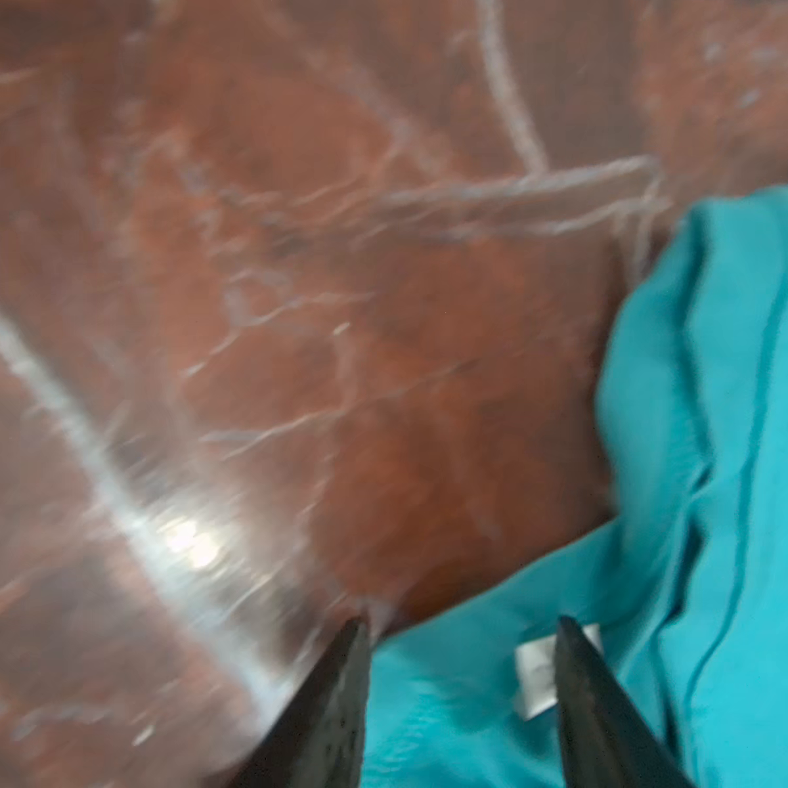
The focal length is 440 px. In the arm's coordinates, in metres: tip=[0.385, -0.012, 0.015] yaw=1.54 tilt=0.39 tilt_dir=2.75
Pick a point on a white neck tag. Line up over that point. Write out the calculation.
White neck tag: at (532, 672)
Going straight down, the gripper lands at: (451, 633)
Gap right in the picture ≈ 0.017 m
Gap up in the picture ≈ -0.008 m
Picture right, in the arm's axes = (cos(yaw), sin(yaw)) = (cos(1.54), sin(1.54)) = (0.031, 1.000)
Picture up, in the arm's axes = (-sin(yaw), cos(yaw)) = (-1.000, 0.031)
Move = gap right * picture right + gap up * picture up = 0.017 * (0.031, 1.000) + (-0.008) * (-1.000, 0.031) = (0.009, 0.017) m
Goal = tip + move = (0.385, -0.012) + (0.009, 0.017) = (0.394, 0.005) m
Distance to move = sqrt(0.009^2 + 0.017^2) = 0.019 m
Lined up to begin with (within 0.02 m)? 0.019 < 0.02, so yes
